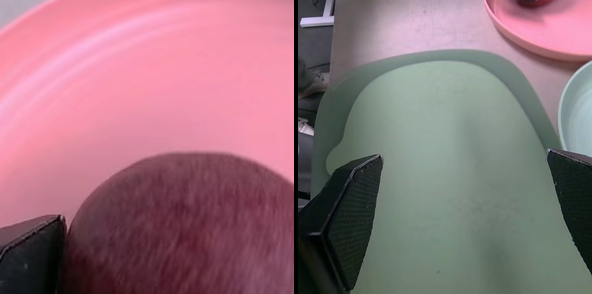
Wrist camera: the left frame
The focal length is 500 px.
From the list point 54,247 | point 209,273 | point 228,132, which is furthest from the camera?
point 228,132

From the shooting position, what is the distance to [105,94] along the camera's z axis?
0.175 m

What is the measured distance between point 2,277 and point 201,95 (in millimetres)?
106

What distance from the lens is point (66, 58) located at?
18.6cm

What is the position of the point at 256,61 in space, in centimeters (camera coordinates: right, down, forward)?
(3.7, -2.9, 16.9)

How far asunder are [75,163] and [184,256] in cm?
9.0

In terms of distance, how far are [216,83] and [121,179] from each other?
3.28 inches

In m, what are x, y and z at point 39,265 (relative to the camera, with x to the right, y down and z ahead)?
(-0.019, 0.021, 0.088)

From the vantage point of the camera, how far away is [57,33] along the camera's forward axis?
18.7 cm

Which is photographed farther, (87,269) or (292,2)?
(292,2)

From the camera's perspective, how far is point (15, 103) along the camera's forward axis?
0.177 metres

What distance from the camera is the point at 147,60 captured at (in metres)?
0.181

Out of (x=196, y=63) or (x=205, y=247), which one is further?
(x=196, y=63)

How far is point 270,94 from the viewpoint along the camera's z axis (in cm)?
16.0

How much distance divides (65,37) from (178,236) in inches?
5.01

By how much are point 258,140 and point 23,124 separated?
0.079 m

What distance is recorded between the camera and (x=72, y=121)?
6.73 inches

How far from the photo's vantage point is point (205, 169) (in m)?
0.086

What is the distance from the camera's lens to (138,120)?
166 millimetres

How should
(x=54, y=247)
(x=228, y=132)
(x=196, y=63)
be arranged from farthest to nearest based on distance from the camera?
(x=196, y=63)
(x=228, y=132)
(x=54, y=247)

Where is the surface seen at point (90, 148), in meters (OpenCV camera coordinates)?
(-0.018, 0.001, 0.163)
